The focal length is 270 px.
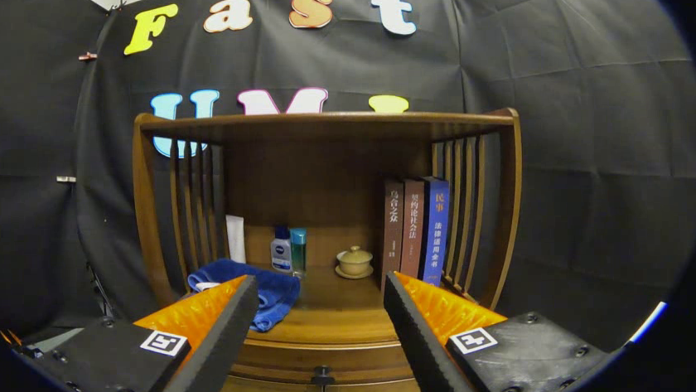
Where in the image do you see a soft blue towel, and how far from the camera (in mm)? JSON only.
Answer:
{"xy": [278, 292], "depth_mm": 452}

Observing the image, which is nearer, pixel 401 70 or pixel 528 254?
pixel 528 254

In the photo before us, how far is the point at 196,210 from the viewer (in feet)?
1.648

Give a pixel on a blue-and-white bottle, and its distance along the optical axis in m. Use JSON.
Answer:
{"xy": [281, 249], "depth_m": 0.632}

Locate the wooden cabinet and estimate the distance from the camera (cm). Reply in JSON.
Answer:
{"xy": [328, 205], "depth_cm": 67.9}

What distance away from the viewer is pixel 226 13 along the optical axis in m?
0.898

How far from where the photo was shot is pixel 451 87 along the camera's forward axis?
3.560 ft

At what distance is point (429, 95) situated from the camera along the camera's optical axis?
42.33 inches

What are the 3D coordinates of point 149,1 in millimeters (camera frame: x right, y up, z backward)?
(-1060, 1184, -766)

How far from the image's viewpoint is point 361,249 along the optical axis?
0.693 metres

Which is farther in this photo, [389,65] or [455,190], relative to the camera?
[389,65]

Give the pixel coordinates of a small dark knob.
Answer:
(322,378)

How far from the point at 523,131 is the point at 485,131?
2.198 feet

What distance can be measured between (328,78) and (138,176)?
911 millimetres

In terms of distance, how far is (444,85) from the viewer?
108.1 cm

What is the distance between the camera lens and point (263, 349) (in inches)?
13.65

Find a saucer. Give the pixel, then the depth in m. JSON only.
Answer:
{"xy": [362, 275], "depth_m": 0.609}

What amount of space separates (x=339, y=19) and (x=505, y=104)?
871 mm

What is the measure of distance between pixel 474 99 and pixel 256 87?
3.206 feet

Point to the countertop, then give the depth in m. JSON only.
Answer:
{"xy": [331, 321], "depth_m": 0.435}

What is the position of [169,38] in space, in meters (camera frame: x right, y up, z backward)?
(-0.825, 0.825, -0.846)

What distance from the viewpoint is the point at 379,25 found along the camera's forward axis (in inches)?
40.69

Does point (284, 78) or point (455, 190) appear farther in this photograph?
point (284, 78)
